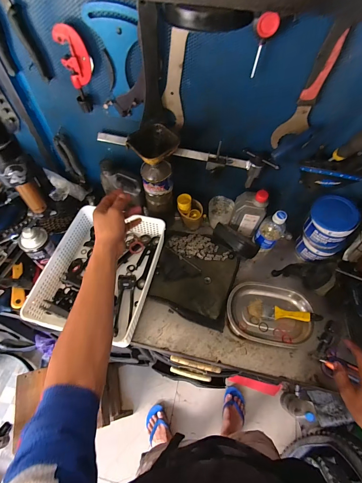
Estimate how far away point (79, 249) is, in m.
0.61
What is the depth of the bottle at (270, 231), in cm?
69.6
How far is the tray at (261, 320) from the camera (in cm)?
64.7
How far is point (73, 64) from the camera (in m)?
0.48
